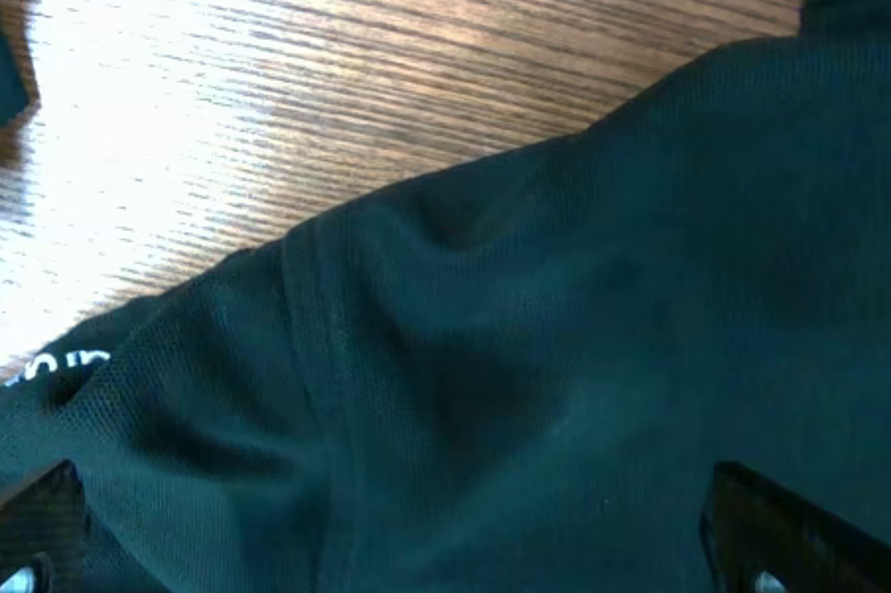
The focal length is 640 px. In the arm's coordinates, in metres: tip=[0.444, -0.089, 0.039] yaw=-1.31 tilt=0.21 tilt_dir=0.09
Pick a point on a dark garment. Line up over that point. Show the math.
Dark garment: at (405, 424)
Going straight down, the gripper lands at: (389, 396)
Offset right in the image ≈ 0.004 m
Offset up in the image ≈ -0.006 m
Image right, in the arm's axes = (cos(yaw), sin(yaw)) = (cos(-1.31), sin(-1.31)) = (0.258, -0.966)
Image up, in the arm's axes = (-sin(yaw), cos(yaw)) = (0.966, 0.258)
Move = offset right × image right + offset up × image up = 0.004 × (0.258, -0.966) + (-0.006) × (0.966, 0.258) = (-0.005, -0.005) m
Target = tip + move = (0.444, -0.089) + (-0.005, -0.005) = (0.439, -0.094) m
Distance to move = √((-0.005)² + (-0.005)²) = 0.007 m
Lined up to begin with (within 0.02 m)? 0.007 < 0.02, so yes
